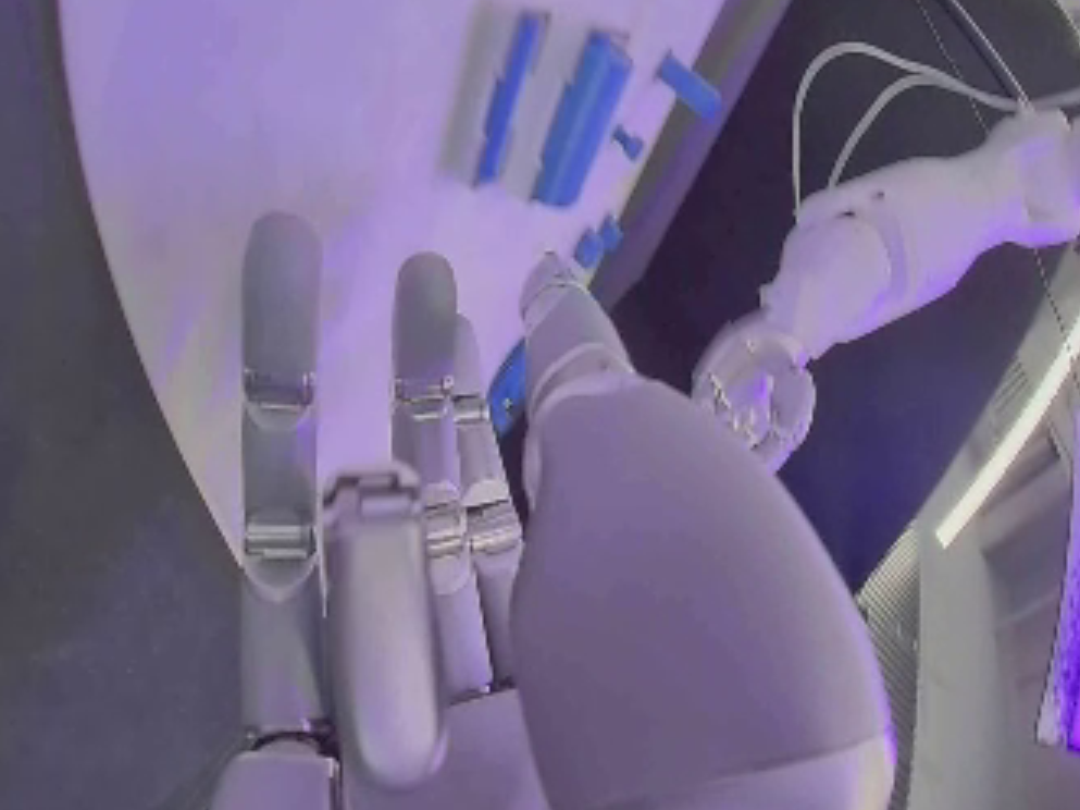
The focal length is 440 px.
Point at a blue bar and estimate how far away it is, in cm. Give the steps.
Location: (582, 122)
Endpoints: (548, 205), (613, 44)
Size in the image = sqrt((613 - 548)^2 + (205 - 44)^2) = 174 px
Real size ≈ 5.9 cm
Depth = focal length * real size / size in the image = 440 * 5.9 / 174 = 14.9 cm
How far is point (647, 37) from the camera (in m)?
0.21
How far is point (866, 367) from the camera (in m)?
0.94
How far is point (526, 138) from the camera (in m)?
0.16
